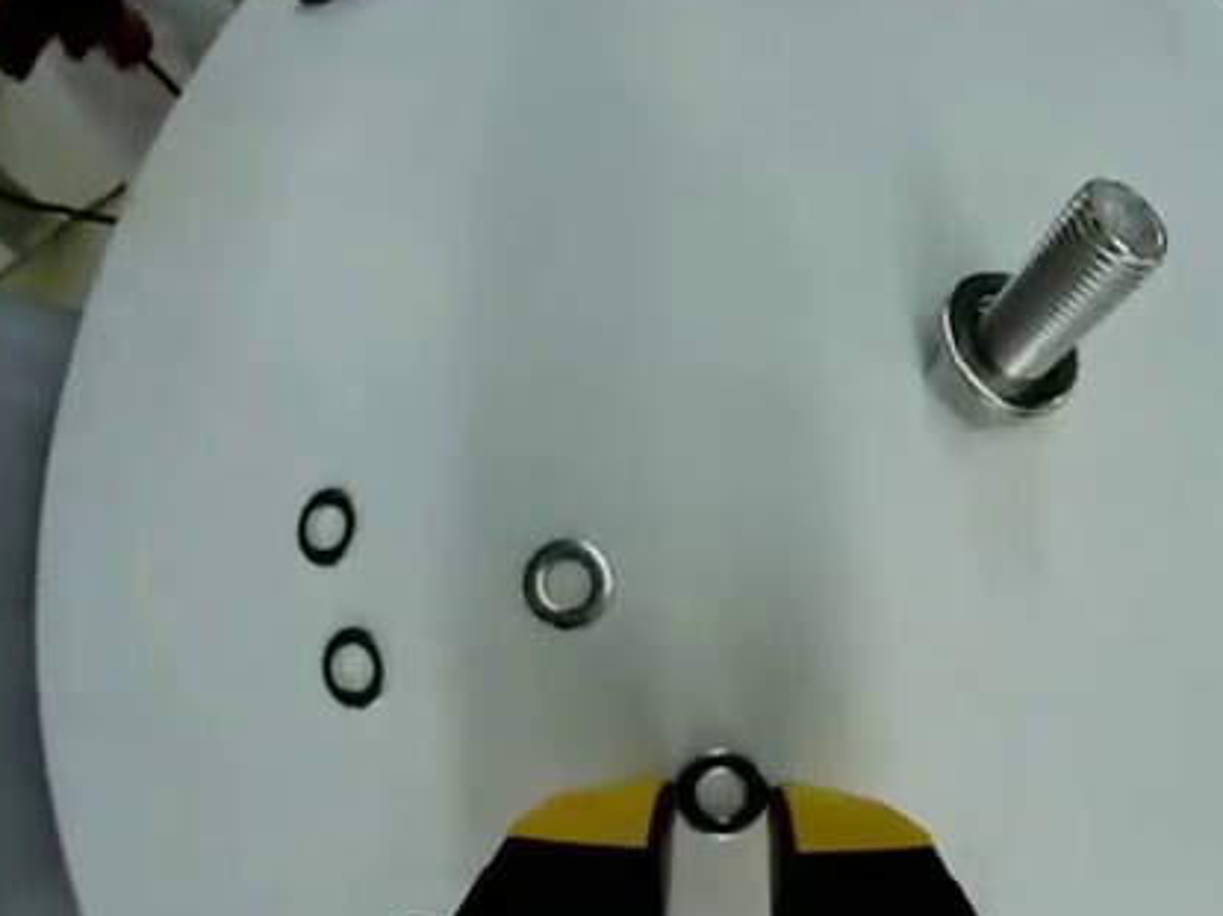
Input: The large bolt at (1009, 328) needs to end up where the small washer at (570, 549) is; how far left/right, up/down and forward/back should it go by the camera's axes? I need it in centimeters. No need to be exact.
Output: 9 centimetres to the left, 5 centimetres down and 2 centimetres forward
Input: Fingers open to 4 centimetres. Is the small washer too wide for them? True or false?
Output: false
